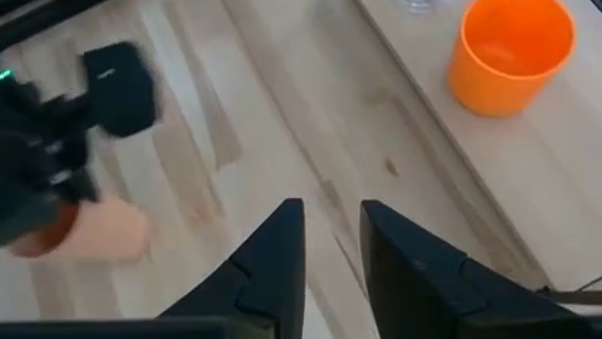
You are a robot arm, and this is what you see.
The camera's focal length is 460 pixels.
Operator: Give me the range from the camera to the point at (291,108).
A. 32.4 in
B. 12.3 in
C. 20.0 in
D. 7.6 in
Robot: C
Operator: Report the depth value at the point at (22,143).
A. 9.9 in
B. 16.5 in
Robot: A
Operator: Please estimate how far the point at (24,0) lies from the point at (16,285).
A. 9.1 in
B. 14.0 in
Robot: B
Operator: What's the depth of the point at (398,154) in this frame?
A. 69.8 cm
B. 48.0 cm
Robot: B
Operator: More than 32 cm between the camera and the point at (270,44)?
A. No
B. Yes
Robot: B
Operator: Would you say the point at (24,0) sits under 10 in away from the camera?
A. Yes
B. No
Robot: B
